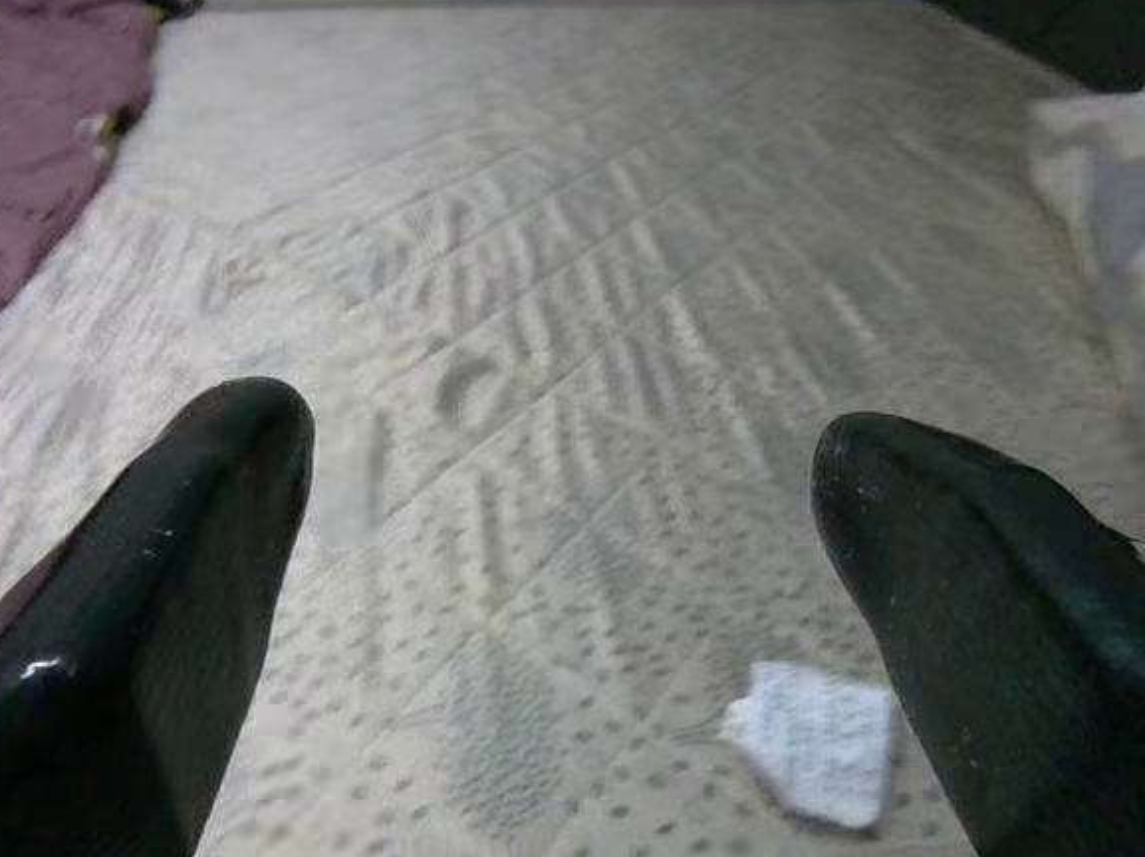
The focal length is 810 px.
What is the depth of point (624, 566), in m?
0.474
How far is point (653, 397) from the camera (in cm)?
58.9
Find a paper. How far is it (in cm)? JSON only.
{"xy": [812, 729], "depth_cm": 37.5}
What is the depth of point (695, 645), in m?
0.436
